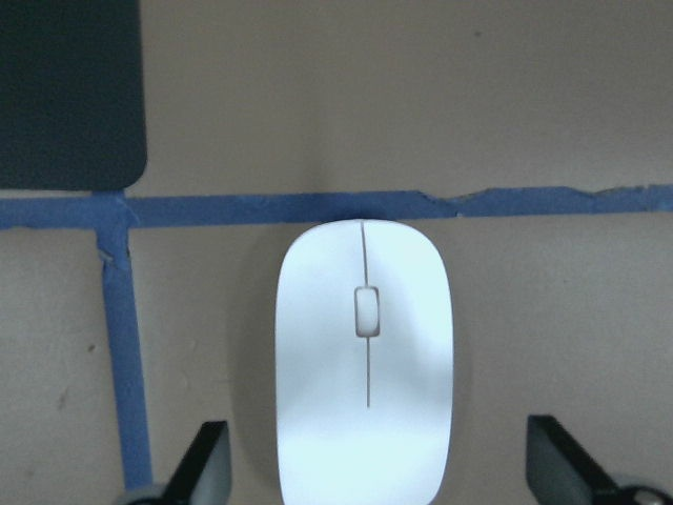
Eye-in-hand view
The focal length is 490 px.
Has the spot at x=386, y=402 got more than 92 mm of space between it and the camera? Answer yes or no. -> yes
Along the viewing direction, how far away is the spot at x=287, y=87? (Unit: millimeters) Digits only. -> 155
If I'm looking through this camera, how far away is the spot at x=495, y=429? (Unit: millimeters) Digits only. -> 189
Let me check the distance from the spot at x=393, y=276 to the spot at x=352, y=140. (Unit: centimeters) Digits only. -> 4.7
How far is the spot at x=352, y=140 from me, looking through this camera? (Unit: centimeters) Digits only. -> 16.0
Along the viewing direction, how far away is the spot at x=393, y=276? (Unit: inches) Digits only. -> 6.1
